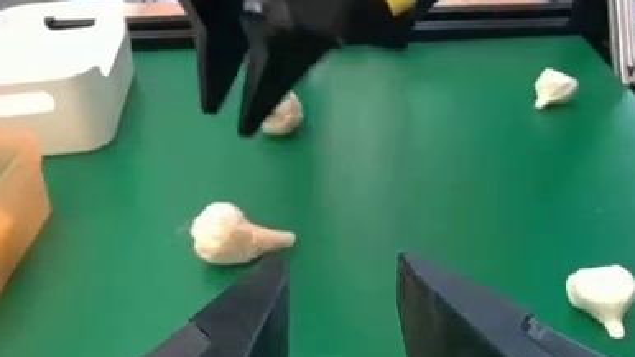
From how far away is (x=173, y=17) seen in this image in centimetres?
70.4

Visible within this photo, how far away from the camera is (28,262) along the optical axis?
38.1cm

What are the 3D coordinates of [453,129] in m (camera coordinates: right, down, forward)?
(0.125, -0.045, 0.500)

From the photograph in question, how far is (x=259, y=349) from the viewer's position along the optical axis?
6.9cm

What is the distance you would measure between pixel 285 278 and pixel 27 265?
0.36 meters

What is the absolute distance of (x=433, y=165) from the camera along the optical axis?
1.498ft

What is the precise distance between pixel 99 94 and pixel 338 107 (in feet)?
0.74

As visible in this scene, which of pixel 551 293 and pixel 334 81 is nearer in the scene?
pixel 551 293

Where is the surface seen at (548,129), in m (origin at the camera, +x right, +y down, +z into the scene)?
(0.209, -0.044, 0.492)

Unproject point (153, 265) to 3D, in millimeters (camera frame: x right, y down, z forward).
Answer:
(-117, 62, 375)

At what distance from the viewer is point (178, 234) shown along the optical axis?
15.74 inches

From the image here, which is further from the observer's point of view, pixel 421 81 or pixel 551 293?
pixel 421 81

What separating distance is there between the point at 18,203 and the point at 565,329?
1.232ft

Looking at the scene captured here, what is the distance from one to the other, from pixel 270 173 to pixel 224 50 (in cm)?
14.1

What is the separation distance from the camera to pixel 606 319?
313 millimetres

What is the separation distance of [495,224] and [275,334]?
0.34 metres

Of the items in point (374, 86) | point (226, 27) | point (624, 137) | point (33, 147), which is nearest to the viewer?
point (226, 27)

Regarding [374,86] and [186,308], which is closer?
[186,308]

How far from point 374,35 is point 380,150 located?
0.723 ft

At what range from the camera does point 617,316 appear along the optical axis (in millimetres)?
311

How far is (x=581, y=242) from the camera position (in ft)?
1.24

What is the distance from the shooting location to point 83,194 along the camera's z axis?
443mm

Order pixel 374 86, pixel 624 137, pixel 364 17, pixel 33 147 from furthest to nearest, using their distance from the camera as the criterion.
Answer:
pixel 374 86, pixel 624 137, pixel 33 147, pixel 364 17
